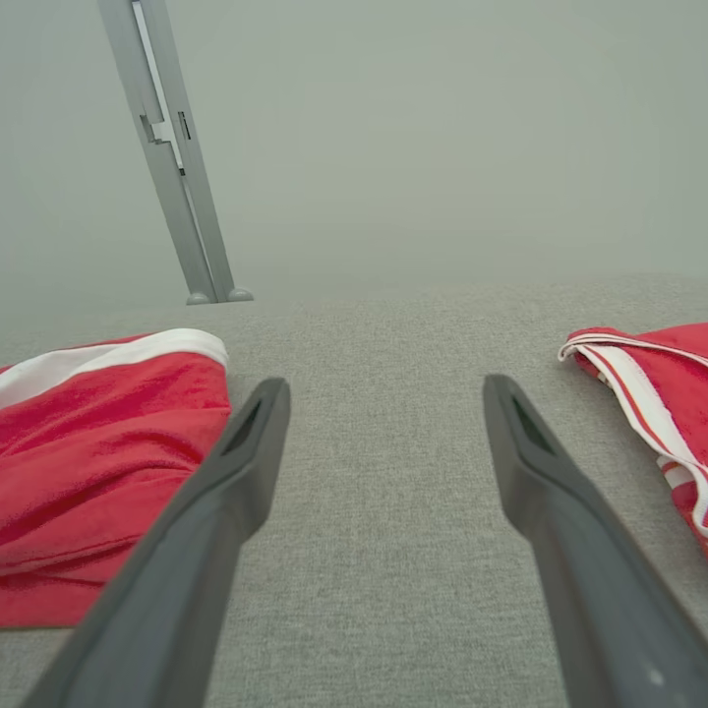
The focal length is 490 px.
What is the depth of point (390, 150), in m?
0.677
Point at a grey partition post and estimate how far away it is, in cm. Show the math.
Location: (182, 185)
Endpoints: (146, 158), (197, 143)
Apparent span = √((197 − 146)² + (158 − 143)²) = 53 px
Real span ≈ 7.6 cm
Depth = focal length × real span ÷ apparent span = 490 × 7.6 ÷ 53 = 70.3 cm
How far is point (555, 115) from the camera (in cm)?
66.0
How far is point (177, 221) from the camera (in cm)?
72.0
